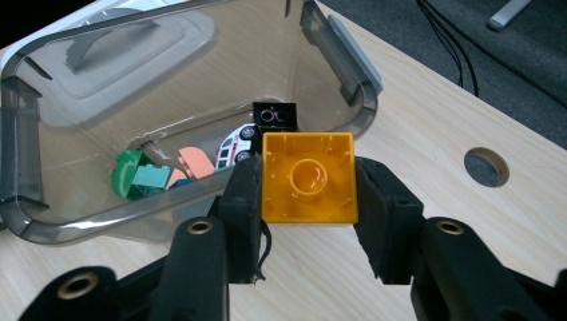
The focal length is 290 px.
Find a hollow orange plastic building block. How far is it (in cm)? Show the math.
Location: (308, 166)
Opposite edges: (309, 133), (309, 222)
Apparent span = 222 - 133 = 89 px
Actual span ≈ 3.0 cm
Depth = focal length × actual span / apparent span = 290 × 3.0 / 89 = 9.8 cm
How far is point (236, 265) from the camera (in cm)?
7.6
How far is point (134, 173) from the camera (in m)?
0.271
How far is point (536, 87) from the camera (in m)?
1.208
